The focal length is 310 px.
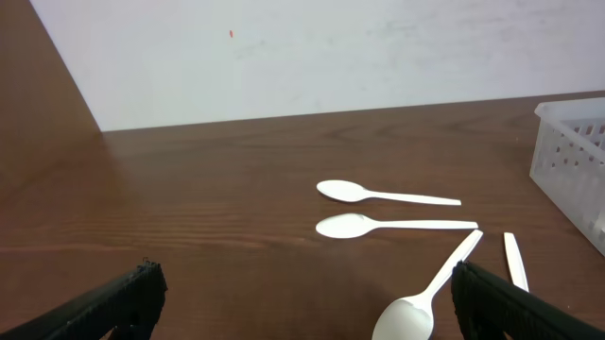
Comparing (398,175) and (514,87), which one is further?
(514,87)

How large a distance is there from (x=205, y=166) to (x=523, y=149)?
46.8 centimetres

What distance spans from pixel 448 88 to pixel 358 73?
0.541 ft

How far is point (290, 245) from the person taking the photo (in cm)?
33.0

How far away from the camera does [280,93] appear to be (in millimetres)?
586

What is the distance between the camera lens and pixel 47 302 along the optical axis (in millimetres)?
306

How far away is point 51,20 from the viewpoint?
1.805ft

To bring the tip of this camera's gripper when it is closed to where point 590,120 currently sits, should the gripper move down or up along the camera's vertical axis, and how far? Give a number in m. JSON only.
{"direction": "up", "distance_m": 0.089}

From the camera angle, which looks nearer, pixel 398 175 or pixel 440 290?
pixel 440 290

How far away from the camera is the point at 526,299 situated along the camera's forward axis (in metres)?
0.066

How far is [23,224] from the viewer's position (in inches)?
16.65

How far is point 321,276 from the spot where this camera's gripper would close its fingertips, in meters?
0.208

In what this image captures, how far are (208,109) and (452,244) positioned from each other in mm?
505

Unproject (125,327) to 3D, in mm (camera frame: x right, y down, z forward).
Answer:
(-49, 43, 82)

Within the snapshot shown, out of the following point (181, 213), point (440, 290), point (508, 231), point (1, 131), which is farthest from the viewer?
point (1, 131)

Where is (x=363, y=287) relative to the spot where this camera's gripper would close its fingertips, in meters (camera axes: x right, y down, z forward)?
(0.054, 0.072, 0.180)

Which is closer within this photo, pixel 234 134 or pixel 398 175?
pixel 398 175

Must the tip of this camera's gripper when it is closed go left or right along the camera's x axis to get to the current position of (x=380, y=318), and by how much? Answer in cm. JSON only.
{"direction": "right", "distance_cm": 6.3}

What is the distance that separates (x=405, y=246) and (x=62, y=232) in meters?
0.425

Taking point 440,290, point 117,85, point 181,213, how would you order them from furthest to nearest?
point 117,85, point 181,213, point 440,290

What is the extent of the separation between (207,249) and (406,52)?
443mm

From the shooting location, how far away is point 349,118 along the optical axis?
0.573 meters

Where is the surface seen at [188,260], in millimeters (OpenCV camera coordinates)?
(-125, 96, 329)

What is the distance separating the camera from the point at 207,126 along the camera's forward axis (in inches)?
24.68

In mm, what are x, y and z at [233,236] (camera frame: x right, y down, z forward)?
(-81, 75, 351)

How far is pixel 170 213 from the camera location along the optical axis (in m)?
0.401

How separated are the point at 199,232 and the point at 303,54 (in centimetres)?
35.2
